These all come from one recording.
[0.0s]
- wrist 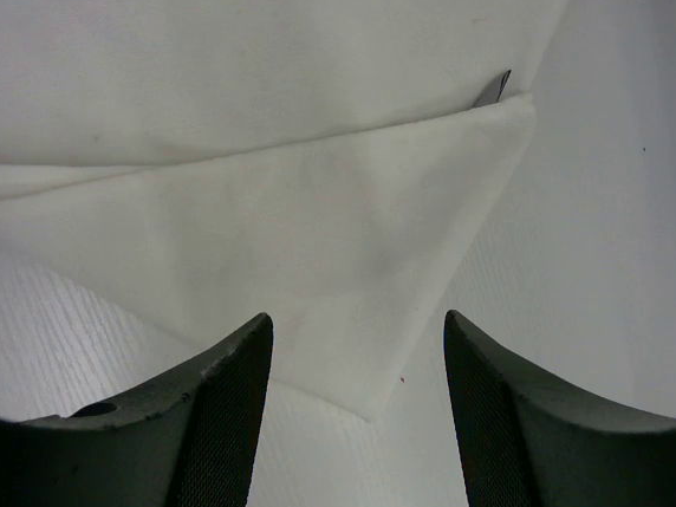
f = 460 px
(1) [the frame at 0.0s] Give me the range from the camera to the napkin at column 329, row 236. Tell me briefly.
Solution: Roughly 269 millimetres.
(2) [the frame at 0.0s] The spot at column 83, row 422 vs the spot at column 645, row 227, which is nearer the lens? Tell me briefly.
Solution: The spot at column 83, row 422.
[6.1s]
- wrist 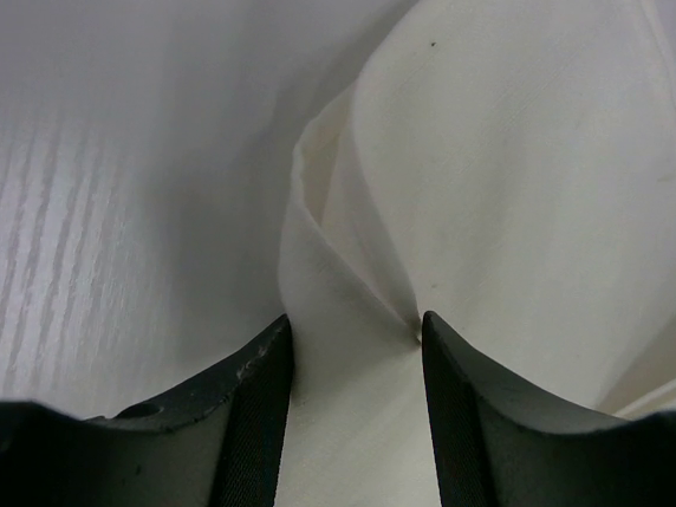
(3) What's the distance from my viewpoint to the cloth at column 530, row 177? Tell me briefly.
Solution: Roughly 168 millimetres from the viewpoint.
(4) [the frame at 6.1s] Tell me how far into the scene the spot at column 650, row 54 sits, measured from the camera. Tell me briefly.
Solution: Close to 173 millimetres.
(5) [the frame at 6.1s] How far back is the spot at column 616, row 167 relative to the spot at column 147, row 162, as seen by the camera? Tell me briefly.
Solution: About 54 millimetres.
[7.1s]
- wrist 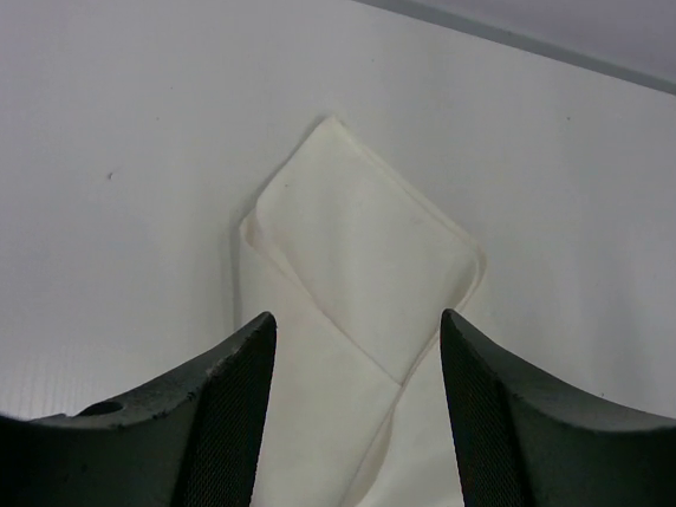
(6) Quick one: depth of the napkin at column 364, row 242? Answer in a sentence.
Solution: It's roughly 401 millimetres from the lens.
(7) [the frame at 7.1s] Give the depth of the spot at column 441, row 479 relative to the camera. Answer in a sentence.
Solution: I'd estimate 381 millimetres.
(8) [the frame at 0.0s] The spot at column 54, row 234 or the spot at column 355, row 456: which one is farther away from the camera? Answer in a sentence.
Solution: It would be the spot at column 355, row 456.
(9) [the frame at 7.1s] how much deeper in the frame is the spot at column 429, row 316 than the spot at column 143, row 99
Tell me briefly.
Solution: About 56 millimetres further away.
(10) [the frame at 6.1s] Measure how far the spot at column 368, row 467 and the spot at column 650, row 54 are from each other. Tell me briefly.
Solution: ~192 millimetres
